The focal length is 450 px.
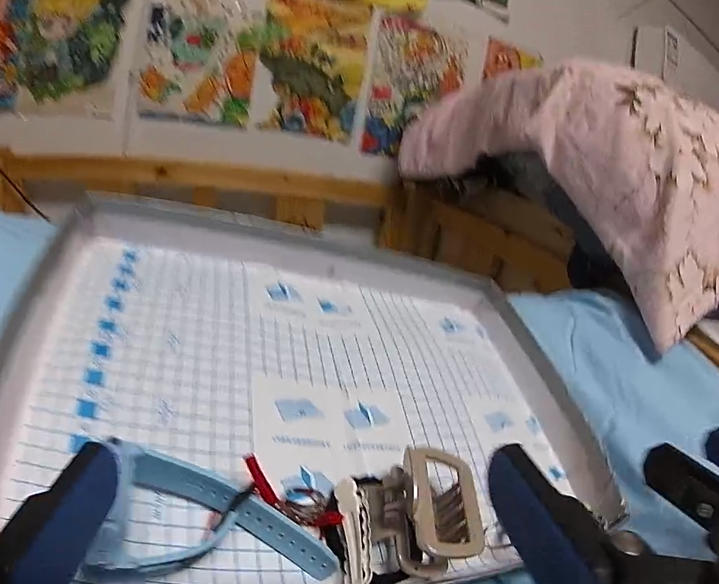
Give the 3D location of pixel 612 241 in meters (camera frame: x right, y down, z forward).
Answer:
(0.319, -0.066, 0.505)

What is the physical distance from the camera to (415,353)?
0.323 m

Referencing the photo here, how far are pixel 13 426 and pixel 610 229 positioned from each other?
60.8 cm

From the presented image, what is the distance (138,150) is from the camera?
0.925m

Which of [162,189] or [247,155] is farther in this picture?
[247,155]

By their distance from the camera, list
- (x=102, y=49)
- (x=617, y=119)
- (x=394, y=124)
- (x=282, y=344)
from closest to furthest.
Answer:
(x=282, y=344) → (x=617, y=119) → (x=102, y=49) → (x=394, y=124)

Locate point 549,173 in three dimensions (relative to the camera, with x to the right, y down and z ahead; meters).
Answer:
(0.279, -0.173, 0.607)

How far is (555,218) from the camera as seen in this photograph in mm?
674

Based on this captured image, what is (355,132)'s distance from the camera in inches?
42.49

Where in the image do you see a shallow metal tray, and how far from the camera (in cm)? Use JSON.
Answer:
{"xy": [16, 315], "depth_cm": 17.8}

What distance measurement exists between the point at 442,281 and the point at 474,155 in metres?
0.492

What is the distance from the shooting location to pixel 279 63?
954 millimetres

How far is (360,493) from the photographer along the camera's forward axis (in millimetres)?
202

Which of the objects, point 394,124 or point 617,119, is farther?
point 394,124

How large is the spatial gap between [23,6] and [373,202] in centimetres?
101.2

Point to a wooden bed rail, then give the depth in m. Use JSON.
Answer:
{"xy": [193, 175], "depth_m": 0.951}

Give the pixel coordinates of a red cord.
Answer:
[262,482]

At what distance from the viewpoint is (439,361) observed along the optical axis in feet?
1.066

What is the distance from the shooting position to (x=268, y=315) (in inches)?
11.46

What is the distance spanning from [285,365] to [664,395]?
344 millimetres

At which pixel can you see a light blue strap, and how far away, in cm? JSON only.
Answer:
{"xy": [230, 499], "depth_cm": 17.0}
